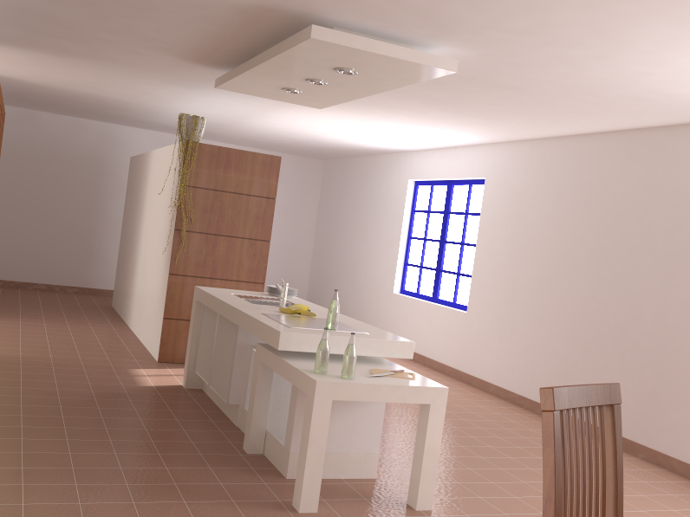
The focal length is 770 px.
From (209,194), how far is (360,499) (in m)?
3.68

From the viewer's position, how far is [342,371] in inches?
151

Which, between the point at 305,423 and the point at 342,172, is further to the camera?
the point at 342,172

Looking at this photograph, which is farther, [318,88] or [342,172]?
[342,172]

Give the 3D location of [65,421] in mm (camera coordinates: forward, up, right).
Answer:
(4682, -995, -1708)

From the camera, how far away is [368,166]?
1077 centimetres

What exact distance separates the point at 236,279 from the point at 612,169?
3.42 metres

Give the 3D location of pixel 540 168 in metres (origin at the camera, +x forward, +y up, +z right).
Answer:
(7.23, 0.85, 1.83)

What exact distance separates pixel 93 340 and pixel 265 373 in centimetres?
358

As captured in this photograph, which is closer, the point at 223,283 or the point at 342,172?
the point at 223,283

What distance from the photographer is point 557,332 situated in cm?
675

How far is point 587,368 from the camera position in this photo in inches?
251

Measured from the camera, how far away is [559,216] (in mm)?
6900

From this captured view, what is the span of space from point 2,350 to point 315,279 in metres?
6.20

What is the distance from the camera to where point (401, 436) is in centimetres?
541

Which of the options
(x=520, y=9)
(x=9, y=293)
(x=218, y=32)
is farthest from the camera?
(x=9, y=293)

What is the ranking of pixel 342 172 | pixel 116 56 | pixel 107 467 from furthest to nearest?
pixel 342 172 > pixel 116 56 > pixel 107 467

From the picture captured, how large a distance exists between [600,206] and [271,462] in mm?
3630

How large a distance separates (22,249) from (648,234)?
8.36 m

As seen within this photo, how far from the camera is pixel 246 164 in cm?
704

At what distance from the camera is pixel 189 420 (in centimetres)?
508

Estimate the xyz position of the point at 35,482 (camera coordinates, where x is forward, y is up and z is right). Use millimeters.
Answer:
(3624, -1061, -1466)

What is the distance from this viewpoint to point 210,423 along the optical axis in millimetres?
5070
